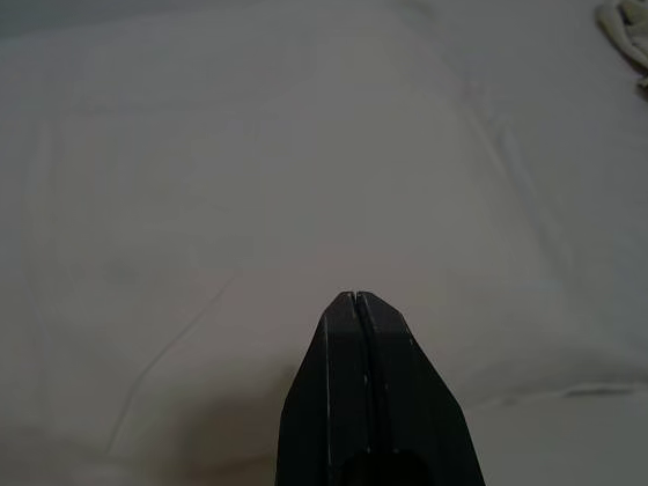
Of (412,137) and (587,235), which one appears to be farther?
(587,235)

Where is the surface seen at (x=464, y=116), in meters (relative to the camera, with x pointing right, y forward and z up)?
(0.093, 0.315, 0.084)

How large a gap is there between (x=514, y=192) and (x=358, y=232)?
0.10 m

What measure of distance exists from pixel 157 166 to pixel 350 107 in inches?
4.99

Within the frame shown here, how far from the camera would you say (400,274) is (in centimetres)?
24.7

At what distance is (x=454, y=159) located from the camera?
0.29 m

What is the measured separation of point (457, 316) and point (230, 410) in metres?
0.12

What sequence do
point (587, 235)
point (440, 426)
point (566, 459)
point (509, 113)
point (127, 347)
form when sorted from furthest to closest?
point (509, 113) > point (587, 235) > point (566, 459) > point (127, 347) > point (440, 426)

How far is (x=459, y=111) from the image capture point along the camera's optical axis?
31.7cm

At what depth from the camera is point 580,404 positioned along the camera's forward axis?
0.32 meters

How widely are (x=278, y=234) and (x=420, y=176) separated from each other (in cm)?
9.2

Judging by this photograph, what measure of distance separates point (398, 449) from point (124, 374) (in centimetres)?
19.9

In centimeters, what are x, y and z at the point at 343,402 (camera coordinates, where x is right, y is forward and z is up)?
(0.3, 7.1, -2.4)

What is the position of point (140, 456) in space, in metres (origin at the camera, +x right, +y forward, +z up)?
(-0.092, 0.233, -0.107)

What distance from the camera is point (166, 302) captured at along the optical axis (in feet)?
0.78

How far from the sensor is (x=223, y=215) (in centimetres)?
25.9

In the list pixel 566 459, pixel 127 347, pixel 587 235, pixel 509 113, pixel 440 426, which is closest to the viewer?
pixel 440 426

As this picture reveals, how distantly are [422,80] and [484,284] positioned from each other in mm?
159

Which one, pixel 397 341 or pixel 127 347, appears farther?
pixel 127 347

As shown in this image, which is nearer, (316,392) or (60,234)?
(316,392)

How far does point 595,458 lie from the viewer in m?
0.30

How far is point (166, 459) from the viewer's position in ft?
0.78

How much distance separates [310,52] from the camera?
34.4 cm
